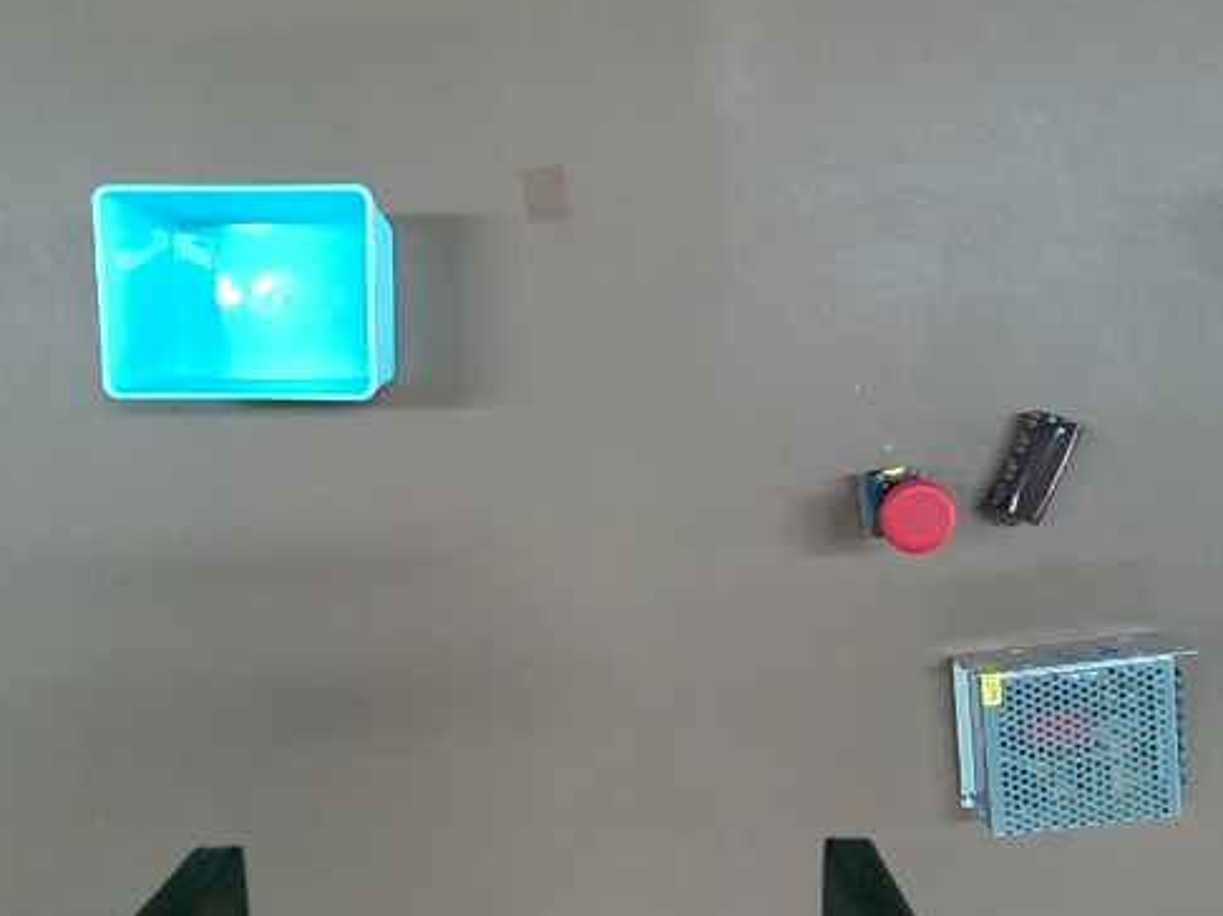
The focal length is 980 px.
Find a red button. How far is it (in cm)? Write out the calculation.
Pixel: (922, 509)
Edges: (879, 515), (954, 515)
Size in pixels = 954 - 879 = 75 px
Real size: about 3.9 cm
Distance from the camera = focal length * real size / size in pixels = 980 * 3.9 / 75 = 51.0 cm
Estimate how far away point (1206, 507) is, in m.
0.567
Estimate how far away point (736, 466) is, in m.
0.571
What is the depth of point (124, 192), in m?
0.491
